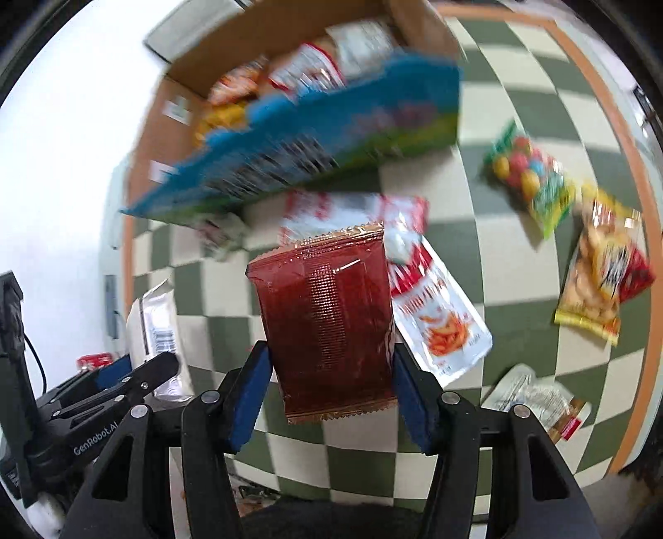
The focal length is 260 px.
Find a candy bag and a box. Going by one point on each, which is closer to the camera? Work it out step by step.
Candy bag: pixel (323, 290), depth: about 10.5 cm
Box: pixel (404, 111), depth: about 13.2 cm
Depths: 10.5 < 13.2
Closer: candy bag
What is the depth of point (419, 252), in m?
0.20
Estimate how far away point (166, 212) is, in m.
0.22
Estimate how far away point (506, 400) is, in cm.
16.5
